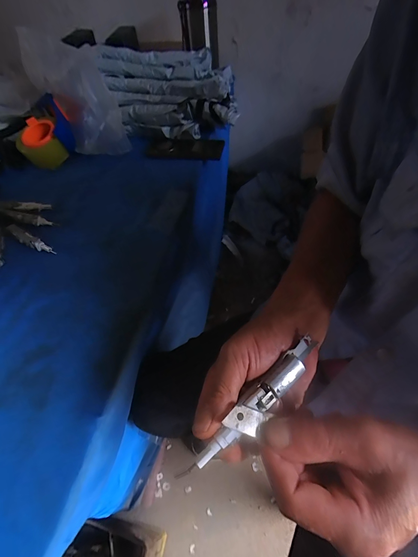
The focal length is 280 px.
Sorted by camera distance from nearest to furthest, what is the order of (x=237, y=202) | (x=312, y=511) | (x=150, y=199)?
(x=312, y=511), (x=150, y=199), (x=237, y=202)

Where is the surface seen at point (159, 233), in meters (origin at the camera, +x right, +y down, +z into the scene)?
(-0.081, -0.073, 0.456)

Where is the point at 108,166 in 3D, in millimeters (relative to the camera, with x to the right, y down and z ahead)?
(-207, -231, 575)

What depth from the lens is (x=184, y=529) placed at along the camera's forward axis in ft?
2.29

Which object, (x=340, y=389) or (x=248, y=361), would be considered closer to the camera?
(x=248, y=361)

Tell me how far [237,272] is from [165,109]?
0.64 meters

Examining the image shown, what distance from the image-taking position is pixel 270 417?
0.20 meters

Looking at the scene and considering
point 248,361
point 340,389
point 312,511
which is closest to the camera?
point 312,511

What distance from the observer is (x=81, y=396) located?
0.30 meters

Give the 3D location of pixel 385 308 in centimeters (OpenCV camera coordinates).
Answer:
(17.1, 2.9, 26.9)

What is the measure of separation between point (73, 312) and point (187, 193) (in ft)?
0.92

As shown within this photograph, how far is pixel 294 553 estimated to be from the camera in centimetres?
39.4

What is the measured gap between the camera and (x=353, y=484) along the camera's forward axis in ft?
0.58

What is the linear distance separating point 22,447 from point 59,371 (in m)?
0.08

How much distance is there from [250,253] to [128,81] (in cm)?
68.0

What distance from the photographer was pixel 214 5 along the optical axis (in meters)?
0.64

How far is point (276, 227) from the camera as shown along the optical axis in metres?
1.09

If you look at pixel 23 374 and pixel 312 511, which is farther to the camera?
pixel 23 374

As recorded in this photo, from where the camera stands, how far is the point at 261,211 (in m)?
1.08

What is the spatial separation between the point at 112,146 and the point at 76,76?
0.464ft

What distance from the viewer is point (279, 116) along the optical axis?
936mm

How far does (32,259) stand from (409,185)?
0.48 meters

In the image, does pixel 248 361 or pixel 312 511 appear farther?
pixel 248 361
